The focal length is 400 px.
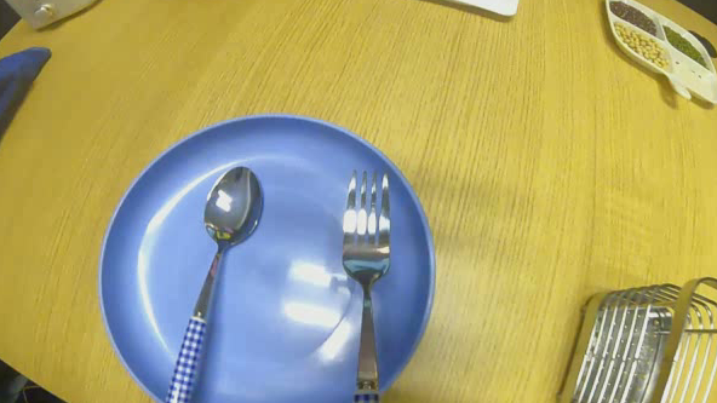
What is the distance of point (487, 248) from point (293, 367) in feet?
0.49

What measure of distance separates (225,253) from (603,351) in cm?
24.7

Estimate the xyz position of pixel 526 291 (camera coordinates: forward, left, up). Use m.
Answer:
(0.236, -0.110, -0.063)

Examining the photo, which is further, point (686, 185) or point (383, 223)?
point (686, 185)

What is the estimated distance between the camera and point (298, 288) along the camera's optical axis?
0.757 ft

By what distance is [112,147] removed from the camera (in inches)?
11.20

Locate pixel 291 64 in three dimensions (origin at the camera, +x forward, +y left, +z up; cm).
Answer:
(30.9, 5.5, 13.2)

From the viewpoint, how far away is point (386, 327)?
21.4cm

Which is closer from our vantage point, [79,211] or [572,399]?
[572,399]

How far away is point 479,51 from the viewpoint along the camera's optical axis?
1.037 feet

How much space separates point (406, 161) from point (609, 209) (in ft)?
0.53

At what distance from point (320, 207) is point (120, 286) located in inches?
5.65

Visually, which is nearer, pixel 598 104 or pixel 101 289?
pixel 101 289

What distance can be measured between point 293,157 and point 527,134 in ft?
0.57

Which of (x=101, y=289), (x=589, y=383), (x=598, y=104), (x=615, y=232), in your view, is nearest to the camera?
(x=589, y=383)

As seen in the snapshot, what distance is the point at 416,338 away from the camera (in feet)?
0.63

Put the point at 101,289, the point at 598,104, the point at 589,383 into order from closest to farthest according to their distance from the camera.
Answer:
the point at 589,383
the point at 101,289
the point at 598,104

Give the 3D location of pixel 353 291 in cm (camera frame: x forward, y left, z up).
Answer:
(22.9, 0.3, -6.0)

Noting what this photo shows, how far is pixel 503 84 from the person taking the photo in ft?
0.99

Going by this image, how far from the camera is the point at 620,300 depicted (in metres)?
0.20

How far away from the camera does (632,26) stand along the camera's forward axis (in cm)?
33.0

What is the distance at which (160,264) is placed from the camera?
0.774 ft

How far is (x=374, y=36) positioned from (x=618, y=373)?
1.116 ft
